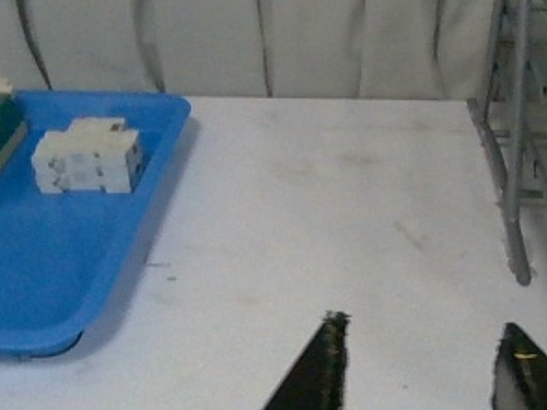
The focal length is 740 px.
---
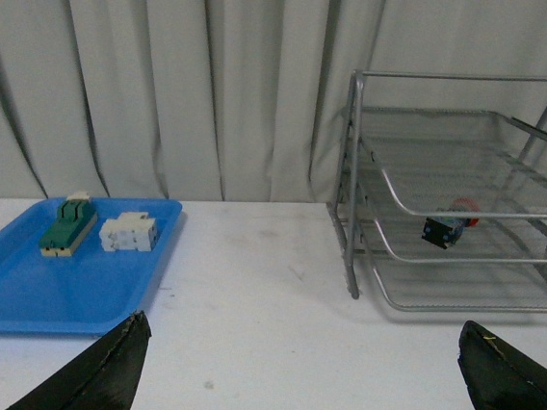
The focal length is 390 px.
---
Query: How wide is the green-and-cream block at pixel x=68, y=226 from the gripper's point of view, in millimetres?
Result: 54
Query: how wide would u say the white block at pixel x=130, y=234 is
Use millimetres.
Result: 82
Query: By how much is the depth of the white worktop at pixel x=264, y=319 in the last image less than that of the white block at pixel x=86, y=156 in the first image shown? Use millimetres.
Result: 104
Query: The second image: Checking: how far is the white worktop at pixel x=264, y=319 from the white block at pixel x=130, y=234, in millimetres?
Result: 251
